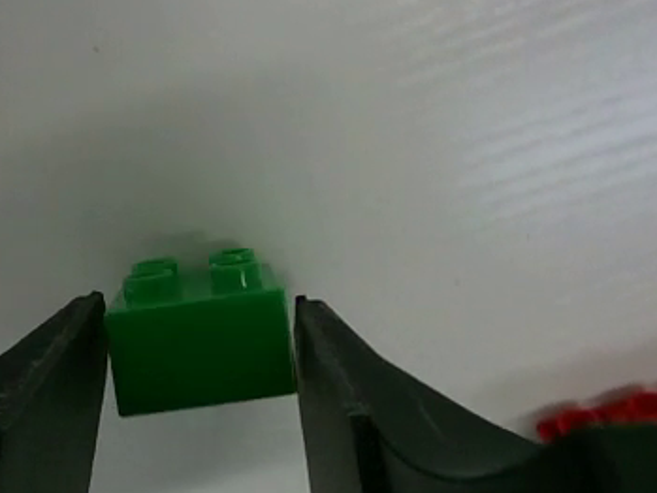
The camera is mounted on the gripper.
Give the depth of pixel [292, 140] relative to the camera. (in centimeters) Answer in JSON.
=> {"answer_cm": 14.6}
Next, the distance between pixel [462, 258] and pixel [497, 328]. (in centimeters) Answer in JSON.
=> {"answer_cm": 2.1}
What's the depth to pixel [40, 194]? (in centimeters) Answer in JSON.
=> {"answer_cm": 14.5}
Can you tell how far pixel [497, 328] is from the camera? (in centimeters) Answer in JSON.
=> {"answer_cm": 17.3}
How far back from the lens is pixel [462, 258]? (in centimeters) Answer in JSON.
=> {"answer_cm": 16.4}
